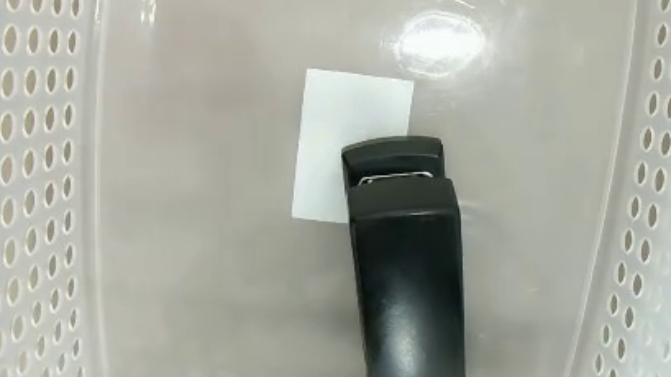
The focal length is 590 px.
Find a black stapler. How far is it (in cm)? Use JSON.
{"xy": [402, 320], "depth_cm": 15.7}
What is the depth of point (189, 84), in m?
0.18
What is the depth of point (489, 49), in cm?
18.9
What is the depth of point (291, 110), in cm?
18.9
